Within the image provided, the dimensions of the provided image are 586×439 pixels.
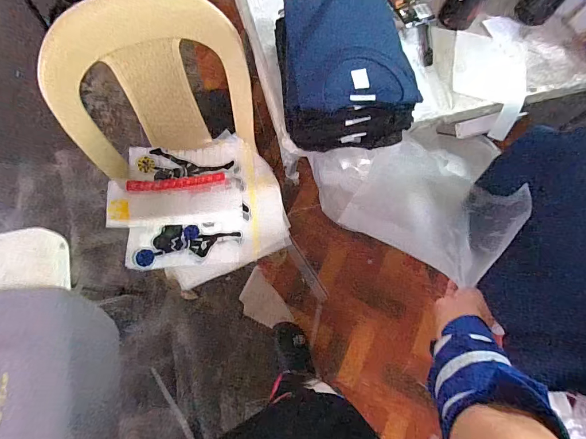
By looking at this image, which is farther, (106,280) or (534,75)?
(106,280)

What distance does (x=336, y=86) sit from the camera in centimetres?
59.6

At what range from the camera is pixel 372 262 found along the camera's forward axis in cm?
141.4

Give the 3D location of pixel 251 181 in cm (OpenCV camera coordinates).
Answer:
(-12.1, -11.0, 100.4)

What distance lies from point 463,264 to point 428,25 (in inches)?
21.73

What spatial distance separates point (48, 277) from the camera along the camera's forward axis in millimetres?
588

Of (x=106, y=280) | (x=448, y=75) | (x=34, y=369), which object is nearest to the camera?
(x=34, y=369)

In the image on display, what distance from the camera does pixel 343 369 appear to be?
1357 millimetres

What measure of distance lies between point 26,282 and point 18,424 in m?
0.210

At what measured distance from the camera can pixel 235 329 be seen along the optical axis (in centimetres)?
135.8

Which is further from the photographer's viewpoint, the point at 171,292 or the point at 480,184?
the point at 171,292

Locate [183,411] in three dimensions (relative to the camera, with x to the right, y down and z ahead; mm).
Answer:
(-393, 684, 1267)

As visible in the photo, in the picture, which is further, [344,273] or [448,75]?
[344,273]

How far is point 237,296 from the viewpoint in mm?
1380

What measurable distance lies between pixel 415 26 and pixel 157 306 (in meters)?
1.246

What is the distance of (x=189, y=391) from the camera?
1286 millimetres

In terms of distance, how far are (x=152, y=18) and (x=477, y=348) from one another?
2.863 ft

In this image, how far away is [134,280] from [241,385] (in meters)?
0.561

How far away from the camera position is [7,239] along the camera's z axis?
59.6cm

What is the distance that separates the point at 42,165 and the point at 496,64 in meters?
1.714

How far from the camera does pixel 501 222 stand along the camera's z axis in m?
0.778

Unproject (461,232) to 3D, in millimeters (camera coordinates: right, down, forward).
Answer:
(369, 27, 768)

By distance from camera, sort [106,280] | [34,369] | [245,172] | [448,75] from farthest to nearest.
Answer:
[106,280] → [245,172] → [448,75] → [34,369]
